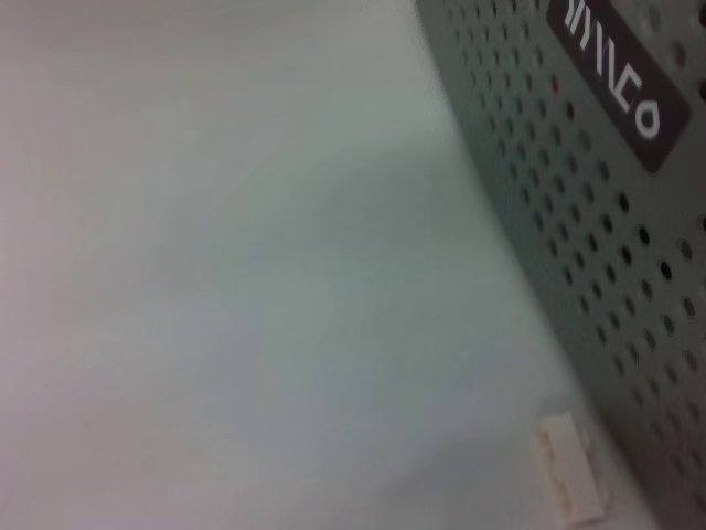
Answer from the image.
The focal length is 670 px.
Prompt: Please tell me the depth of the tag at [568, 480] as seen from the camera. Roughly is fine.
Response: I'd say 21 cm.

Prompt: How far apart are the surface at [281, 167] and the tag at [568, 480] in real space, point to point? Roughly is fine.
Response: About 16 cm.

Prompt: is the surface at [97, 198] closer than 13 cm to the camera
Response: no

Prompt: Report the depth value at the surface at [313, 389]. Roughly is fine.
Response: Somewhere near 23 cm.

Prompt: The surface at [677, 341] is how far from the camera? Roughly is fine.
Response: Close to 17 cm.

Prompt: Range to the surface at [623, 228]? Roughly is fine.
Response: It's about 18 cm away.

